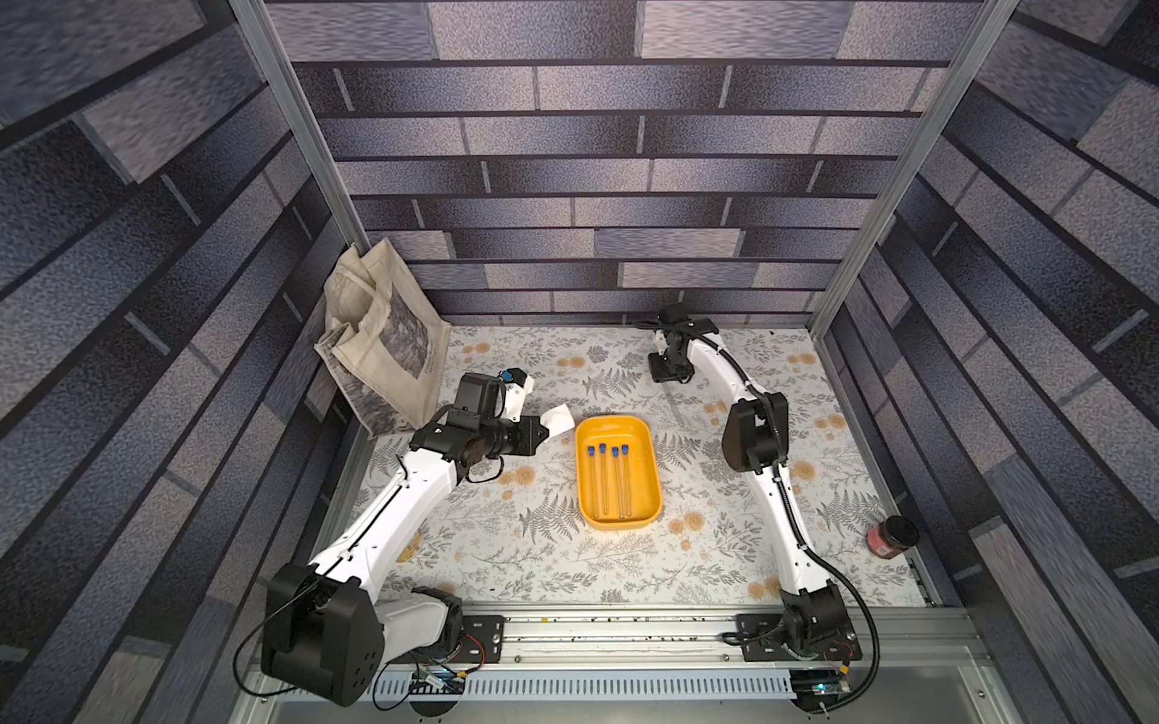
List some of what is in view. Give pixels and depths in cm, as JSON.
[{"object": "clear test tube blue cap", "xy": [591, 449], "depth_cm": 98.8}, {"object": "white slotted cable duct", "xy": [776, 685], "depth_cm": 72.0}, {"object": "beige canvas tote bag", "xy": [384, 345], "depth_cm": 92.3}]
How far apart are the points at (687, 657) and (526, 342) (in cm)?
80.4
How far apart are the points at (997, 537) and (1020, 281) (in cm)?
41.4
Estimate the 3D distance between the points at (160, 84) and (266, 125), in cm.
21.0
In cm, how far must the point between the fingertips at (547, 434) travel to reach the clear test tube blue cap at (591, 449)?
19.5
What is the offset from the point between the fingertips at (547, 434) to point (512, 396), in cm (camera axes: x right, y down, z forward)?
-5.3, -7.6, -7.3
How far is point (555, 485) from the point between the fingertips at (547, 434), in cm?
17.1
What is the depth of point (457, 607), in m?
0.69
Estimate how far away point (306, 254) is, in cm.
87.6
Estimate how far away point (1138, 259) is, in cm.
52.9
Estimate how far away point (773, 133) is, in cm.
88.3
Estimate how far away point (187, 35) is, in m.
0.60
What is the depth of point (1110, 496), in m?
0.56
